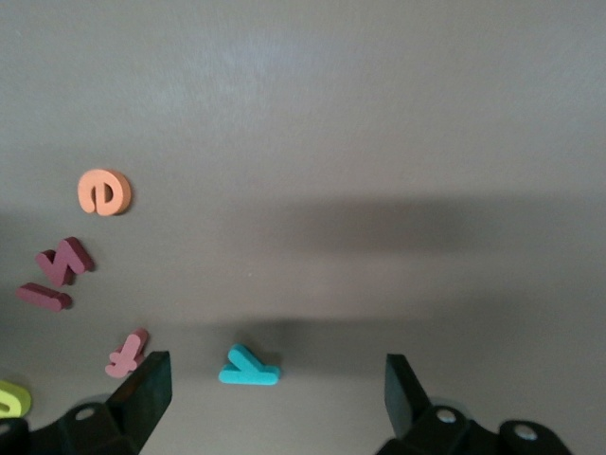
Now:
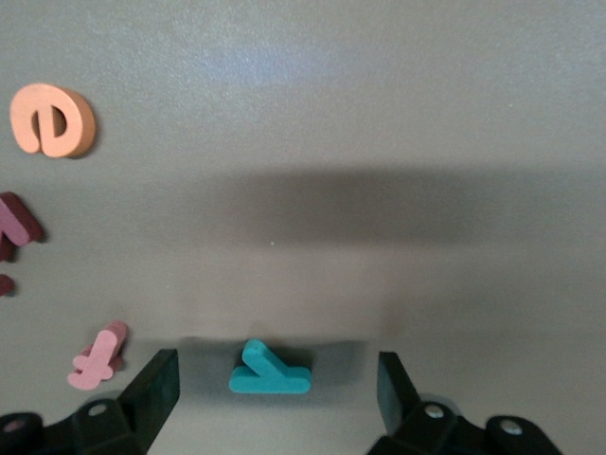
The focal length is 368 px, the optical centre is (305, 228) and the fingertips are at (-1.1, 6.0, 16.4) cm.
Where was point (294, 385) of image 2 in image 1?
[266, 378]
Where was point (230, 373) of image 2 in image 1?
[222, 367]
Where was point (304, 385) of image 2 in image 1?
[273, 378]
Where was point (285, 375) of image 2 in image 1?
[259, 371]
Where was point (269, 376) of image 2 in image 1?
[248, 371]
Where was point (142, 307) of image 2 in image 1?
[159, 317]
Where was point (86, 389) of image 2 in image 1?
[118, 377]
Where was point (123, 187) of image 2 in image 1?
[150, 232]
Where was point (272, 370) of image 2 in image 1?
[250, 366]
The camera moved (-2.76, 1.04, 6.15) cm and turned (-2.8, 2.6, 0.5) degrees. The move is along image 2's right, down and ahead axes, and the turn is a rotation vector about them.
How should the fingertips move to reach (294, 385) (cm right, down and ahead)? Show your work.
In image 1: (266, 378)
Lens distortion: small
Corrected for the turn = (266, 378) rotated by (2.8, -2.6, -0.5) degrees = (251, 359)
Disparity in x = 251 − 294 = -43 px
Pixels from centre = 251 − 305 = -54 px
Depth = (focal length × move right − pixels from centre × move ahead) ÷ disparity = (368 × (-2.76) − (-54) × 6.15) ÷ (-43) = (-1015.68 − (-332.1)) ÷ (-43) = -683.58 ÷ (-43) = 15.9 cm
Right of the camera = (x − centre x) × depth ÷ focal length = (294 − 305) × 15.9 ÷ 368 = -0.5 cm
Down from the camera = (y − centre y) × depth ÷ focal length = (385 − 228) × 15.9 ÷ 368 = 6.8 cm
Offset = (right, down, depth) − fingertips = (-0.5, 6.8, 15.9) − (-1.1, 6.0, 16.4) = (0.6, 0.8, -0.5) cm
Would closing now pinch that exact spot? yes
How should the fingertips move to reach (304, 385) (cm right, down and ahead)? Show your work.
In image 1: (273, 378)
Lens distortion: small
Corrected for the turn = (273, 378) rotated by (2.8, -2.6, -0.5) degrees = (258, 358)
Disparity in x = 258 − 304 = -46 px
Pixels from centre = 258 − 305 = -47 px
Depth = (focal length × move right − pixels from centre × move ahead) ÷ disparity = (368 × (-2.76) − (-47) × 6.15) ÷ (-46) = (-1015.68 − (-289.05)) ÷ (-46) = -726.63 ÷ (-46) = 15.8 cm
Right of the camera = (x − centre x) × depth ÷ focal length = (304 − 305) × 15.8 ÷ 368 = 0.0 cm
Down from the camera = (y − centre y) × depth ÷ focal length = (385 − 228) × 15.8 ÷ 368 = 6.7 cm
Offset = (right, down, depth) − fingertips = (0.0, 6.7, 15.8) − (-1.1, 6.0, 16.4) = (1.1, 0.7, -0.6) cm
Would closing now pinch that exact spot? yes
